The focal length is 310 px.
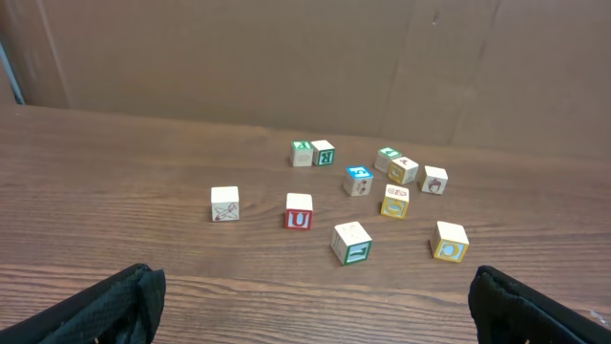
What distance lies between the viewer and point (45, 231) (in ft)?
1.043

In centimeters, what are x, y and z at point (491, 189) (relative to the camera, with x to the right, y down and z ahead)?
(29.1, 2.6, 48.7)

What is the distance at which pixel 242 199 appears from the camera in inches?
15.81

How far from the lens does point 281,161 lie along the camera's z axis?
0.499m

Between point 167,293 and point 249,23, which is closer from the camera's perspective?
point 167,293

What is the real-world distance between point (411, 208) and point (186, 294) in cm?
29.6

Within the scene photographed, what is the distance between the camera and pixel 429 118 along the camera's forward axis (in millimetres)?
608

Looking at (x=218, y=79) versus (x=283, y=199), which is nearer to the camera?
(x=283, y=199)

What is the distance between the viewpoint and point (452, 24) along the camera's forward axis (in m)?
0.523

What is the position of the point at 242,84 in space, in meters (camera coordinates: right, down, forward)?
(-0.125, -0.169, 0.594)

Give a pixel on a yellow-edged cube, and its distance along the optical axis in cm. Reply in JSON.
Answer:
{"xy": [449, 242], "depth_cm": 32.9}

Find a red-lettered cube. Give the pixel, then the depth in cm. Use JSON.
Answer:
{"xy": [298, 210], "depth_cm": 34.7}

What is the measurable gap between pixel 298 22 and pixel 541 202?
1.599 ft

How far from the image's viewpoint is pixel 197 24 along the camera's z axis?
54.6 centimetres

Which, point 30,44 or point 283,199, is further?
point 30,44

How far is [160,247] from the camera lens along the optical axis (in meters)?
0.315

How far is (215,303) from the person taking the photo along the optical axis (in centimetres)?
26.7

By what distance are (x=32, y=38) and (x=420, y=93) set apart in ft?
2.421

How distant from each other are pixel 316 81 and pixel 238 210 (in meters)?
0.326
